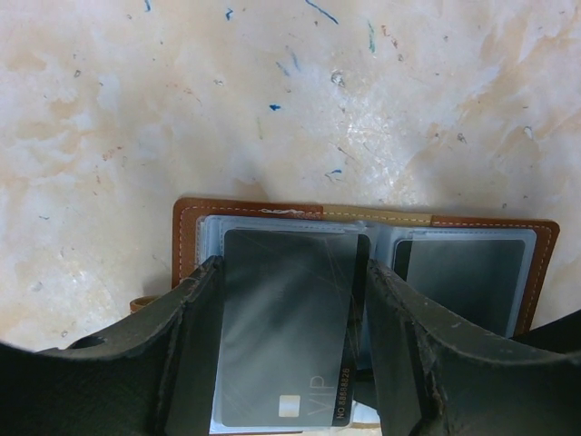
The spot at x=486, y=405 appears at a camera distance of 54 mm.
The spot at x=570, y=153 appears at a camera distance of 166 mm.
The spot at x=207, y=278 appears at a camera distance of 121 mm.
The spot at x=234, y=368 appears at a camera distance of 157 mm.
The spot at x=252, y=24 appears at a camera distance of 140 mm.
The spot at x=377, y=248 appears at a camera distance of 150 mm.
